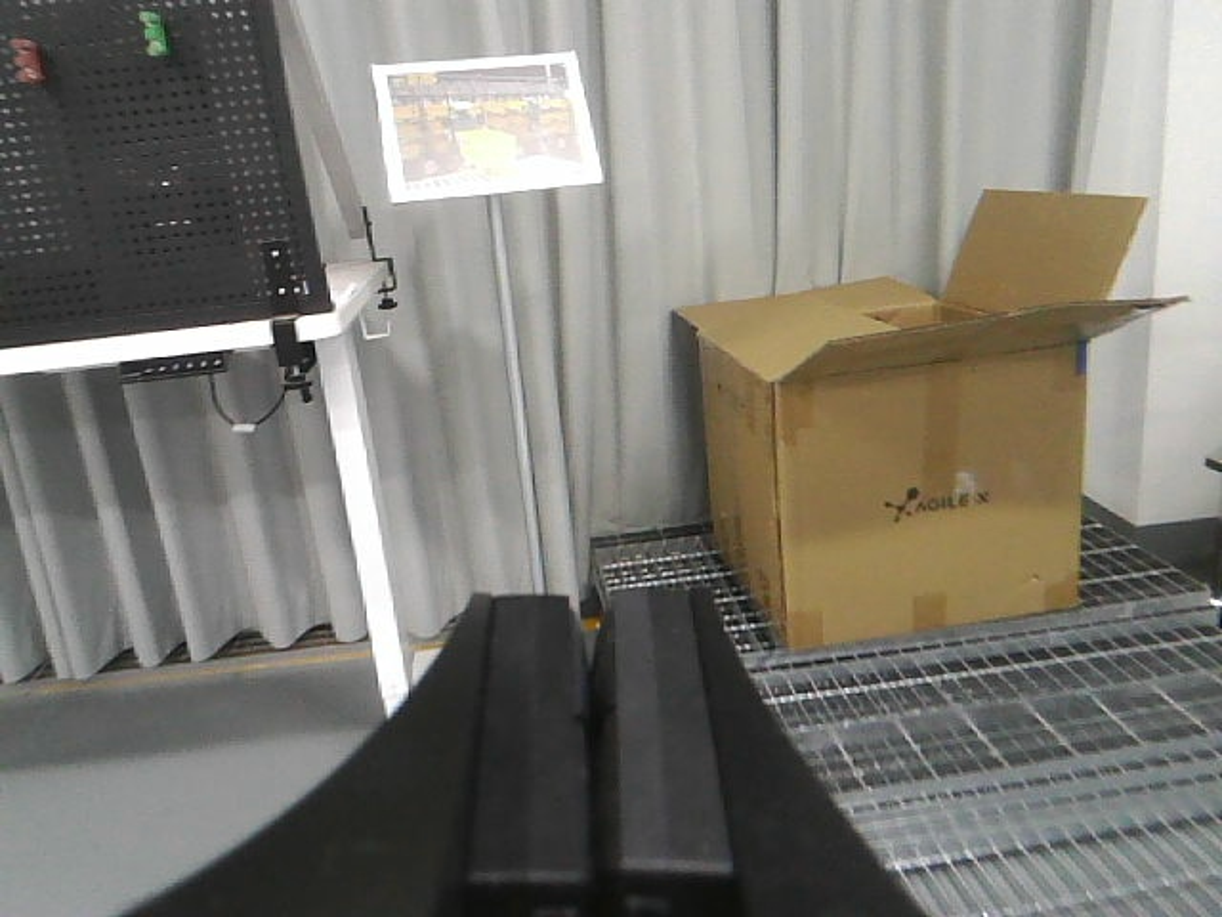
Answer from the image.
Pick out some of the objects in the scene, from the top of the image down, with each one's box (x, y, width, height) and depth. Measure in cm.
black pegboard: [0, 0, 330, 348]; 110.7 cm
gray curtain: [0, 0, 1104, 680]; 192.6 cm
white sign stand: [372, 52, 231, 542]; 132.5 cm
cardboard box: [680, 191, 498, 457]; 142.7 cm
white table: [0, 262, 409, 452]; 135.5 cm

